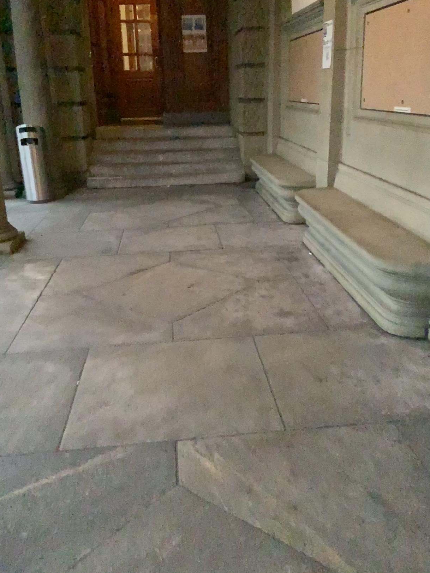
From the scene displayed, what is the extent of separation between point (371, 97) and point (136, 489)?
363 centimetres

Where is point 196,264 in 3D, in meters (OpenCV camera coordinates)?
(-0.15, -0.19, 4.79)

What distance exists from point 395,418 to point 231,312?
59.1 inches

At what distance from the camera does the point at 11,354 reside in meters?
3.34

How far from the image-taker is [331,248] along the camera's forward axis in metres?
4.39

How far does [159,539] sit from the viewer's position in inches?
77.0

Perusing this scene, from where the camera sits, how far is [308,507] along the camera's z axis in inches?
81.5

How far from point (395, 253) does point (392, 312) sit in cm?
35

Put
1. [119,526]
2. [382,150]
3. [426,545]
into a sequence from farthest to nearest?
[382,150]
[119,526]
[426,545]

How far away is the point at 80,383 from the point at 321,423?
1.26 meters

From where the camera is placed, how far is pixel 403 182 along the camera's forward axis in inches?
155

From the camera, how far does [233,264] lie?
4.76 meters

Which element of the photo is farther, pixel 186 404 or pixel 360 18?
pixel 360 18

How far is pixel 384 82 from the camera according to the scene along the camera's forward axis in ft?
13.8

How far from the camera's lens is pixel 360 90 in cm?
475

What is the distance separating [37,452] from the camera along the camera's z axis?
2.45 meters

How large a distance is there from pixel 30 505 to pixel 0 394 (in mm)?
908

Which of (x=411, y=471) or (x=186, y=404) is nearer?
(x=411, y=471)

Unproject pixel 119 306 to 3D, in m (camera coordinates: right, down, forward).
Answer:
(-0.66, 0.14, 3.97)

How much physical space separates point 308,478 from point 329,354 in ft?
3.55

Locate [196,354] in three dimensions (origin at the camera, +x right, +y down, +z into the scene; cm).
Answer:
(-10, 39, 325)

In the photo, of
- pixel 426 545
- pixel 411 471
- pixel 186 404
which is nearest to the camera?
pixel 426 545
